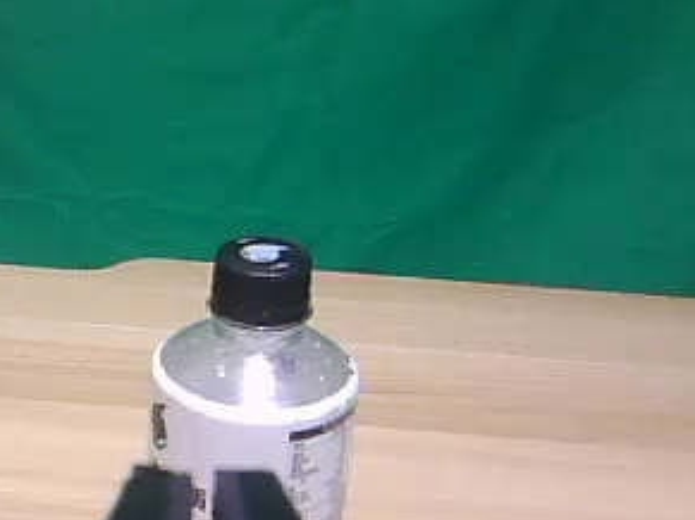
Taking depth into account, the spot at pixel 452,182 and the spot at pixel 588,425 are 40.4 cm apart.
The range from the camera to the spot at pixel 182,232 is 104.3 cm.
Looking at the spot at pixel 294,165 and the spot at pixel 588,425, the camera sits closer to the spot at pixel 588,425.
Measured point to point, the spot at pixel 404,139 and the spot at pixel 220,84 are 16.3 cm apart.
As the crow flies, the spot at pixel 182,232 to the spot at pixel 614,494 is 54.2 cm.
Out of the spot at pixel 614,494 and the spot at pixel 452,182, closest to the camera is the spot at pixel 614,494.
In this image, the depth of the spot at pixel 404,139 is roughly 101.3 cm.
